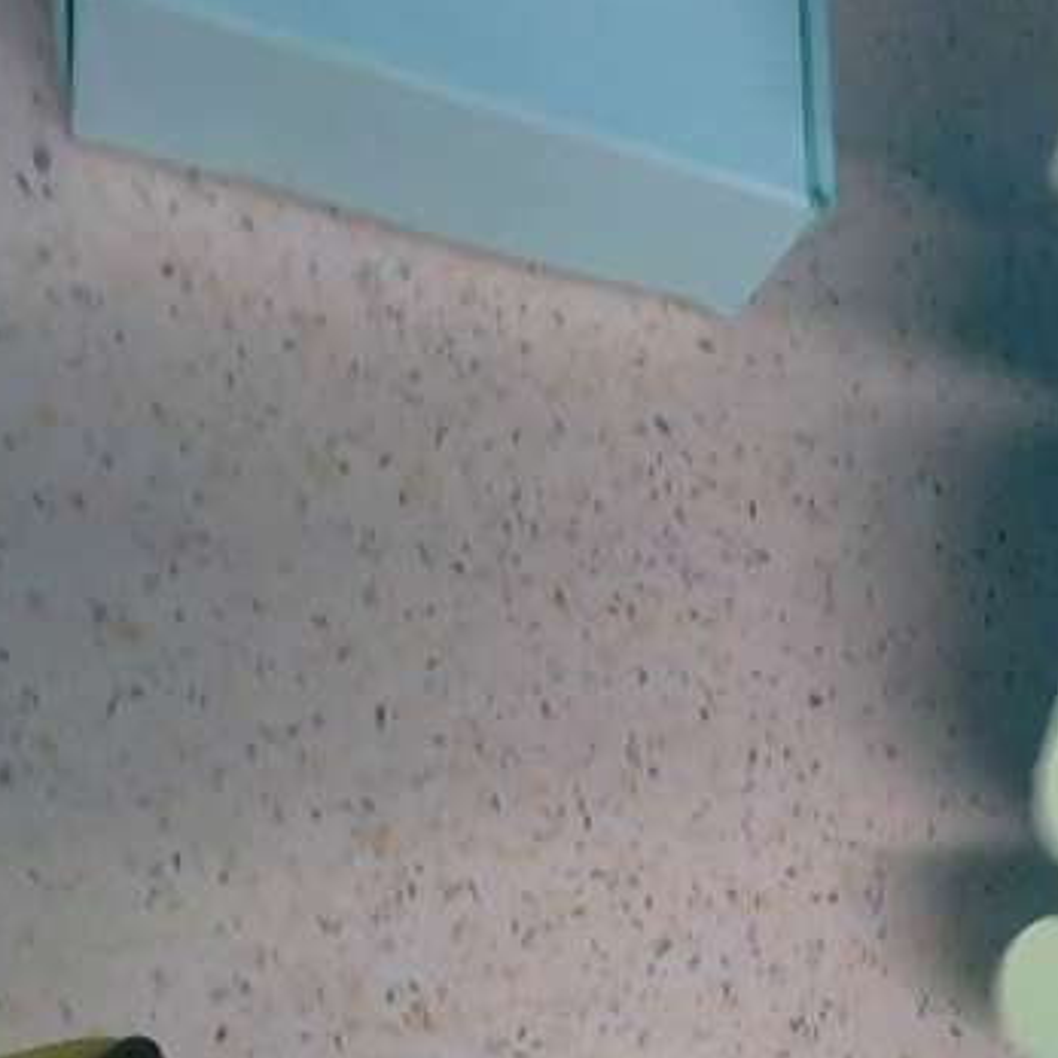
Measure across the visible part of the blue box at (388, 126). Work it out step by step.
Physical size: about 15.7 cm
Edges: (68, 126), (833, 126)
Apparent size = 833 - 68 = 765 px
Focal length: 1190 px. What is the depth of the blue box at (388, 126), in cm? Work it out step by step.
Depth = focal length * physical size / apparent size = 1190 * 15.7 / 765 = 24.4 cm
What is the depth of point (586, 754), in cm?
25.5
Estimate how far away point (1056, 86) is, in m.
0.375
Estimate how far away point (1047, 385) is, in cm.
34.6
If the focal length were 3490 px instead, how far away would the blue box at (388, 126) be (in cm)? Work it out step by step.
Depth = focal length * physical size / apparent size = 3490 * 15.7 / 765 = 71.6 cm
